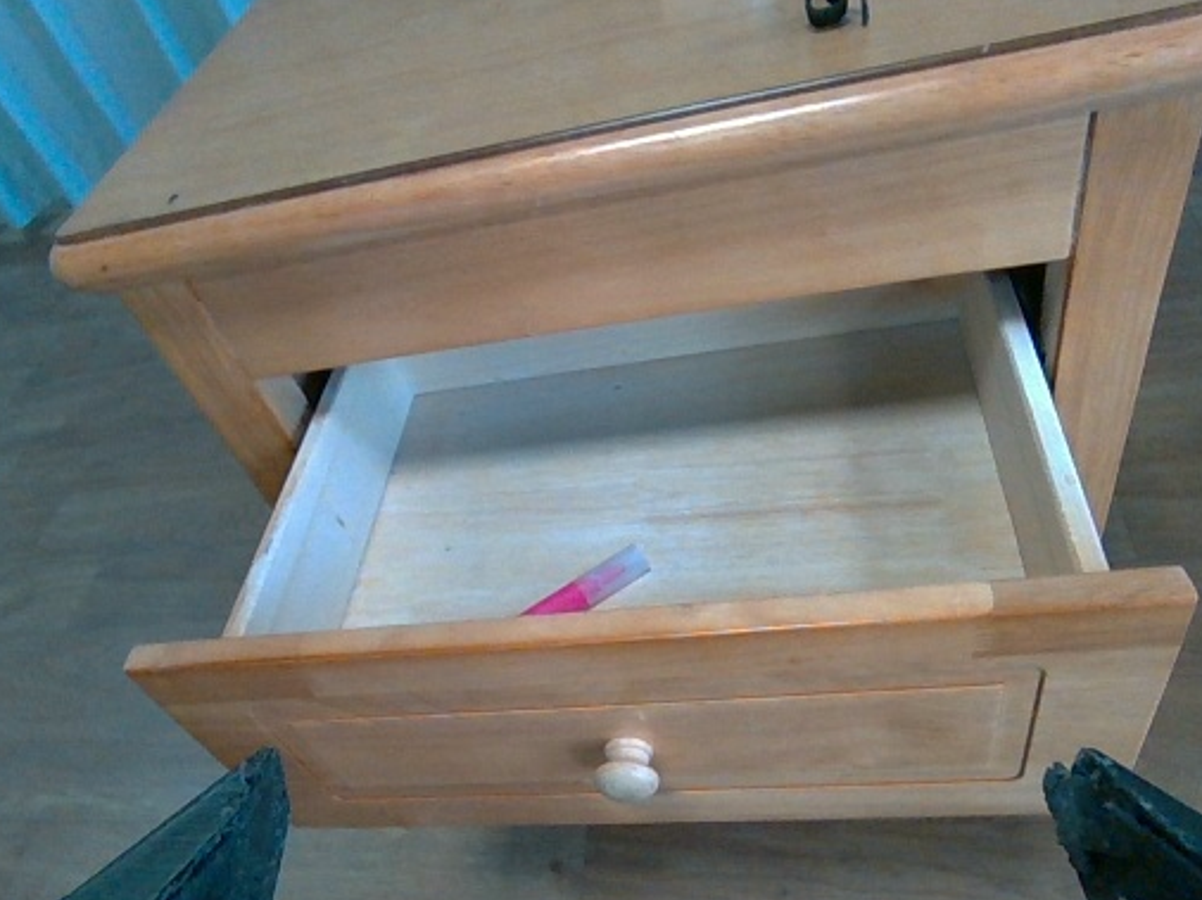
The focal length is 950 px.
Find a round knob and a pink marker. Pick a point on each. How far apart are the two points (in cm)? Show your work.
Round knob: pixel (628, 780), depth ~ 34.6 cm
Pink marker: pixel (628, 566), depth ~ 46.4 cm
Offset in the image plane ~ 7.8 cm
Depth offset = 46.4 - 34.6 = 11.8 cm
Total distance = sqrt(offset in the image plane**2 + depth offset**2) = sqrt(7.8**2 + 11.8**2) = 14.1 cm
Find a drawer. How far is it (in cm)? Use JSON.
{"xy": [880, 620], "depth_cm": 28.9}
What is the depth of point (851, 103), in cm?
32.8
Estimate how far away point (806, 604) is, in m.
0.299
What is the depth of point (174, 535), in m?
1.055
